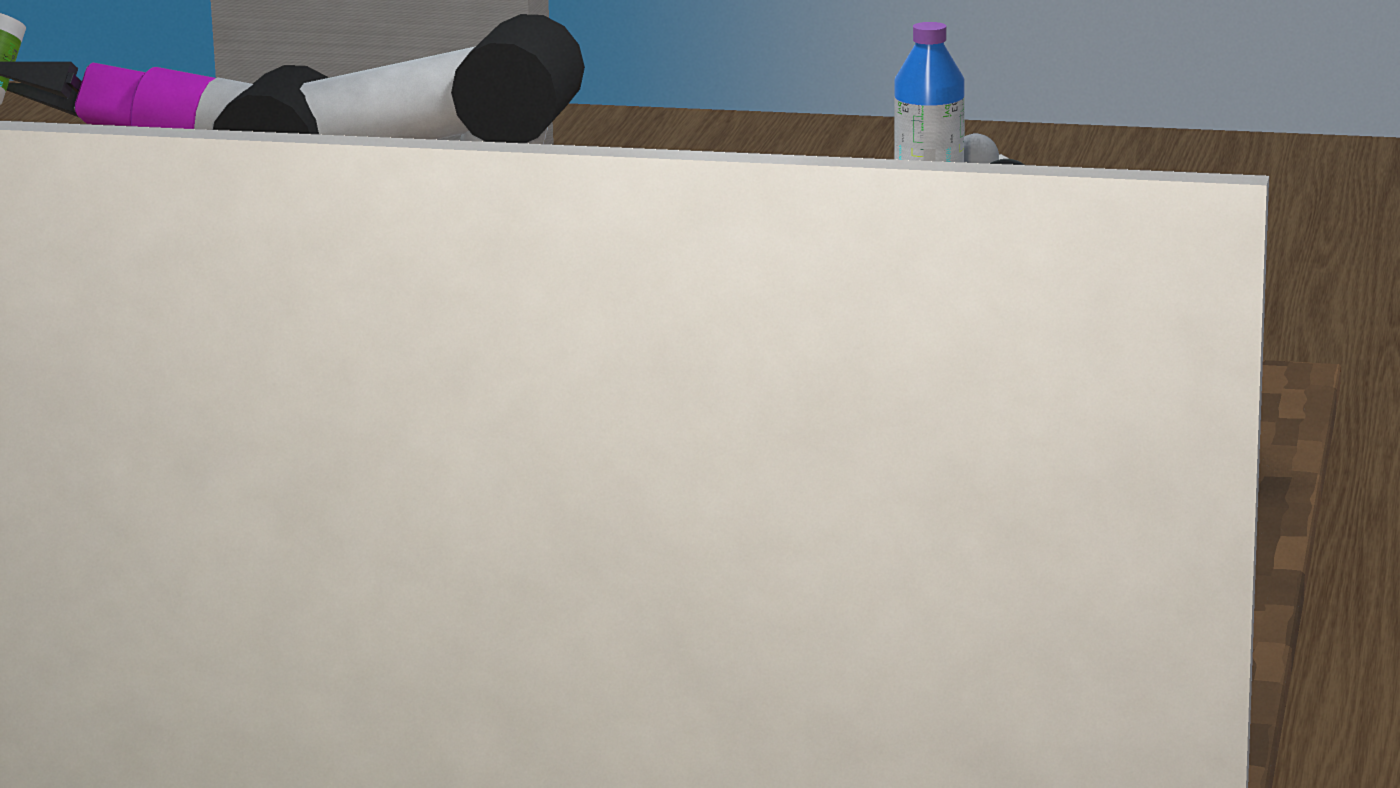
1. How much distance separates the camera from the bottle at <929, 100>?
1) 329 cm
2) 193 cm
1
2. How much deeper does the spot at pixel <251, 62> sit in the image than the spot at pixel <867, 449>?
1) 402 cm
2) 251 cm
2
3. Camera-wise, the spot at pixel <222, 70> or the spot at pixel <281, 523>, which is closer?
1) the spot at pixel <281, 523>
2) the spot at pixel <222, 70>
1
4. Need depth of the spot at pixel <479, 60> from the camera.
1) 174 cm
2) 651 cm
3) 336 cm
3
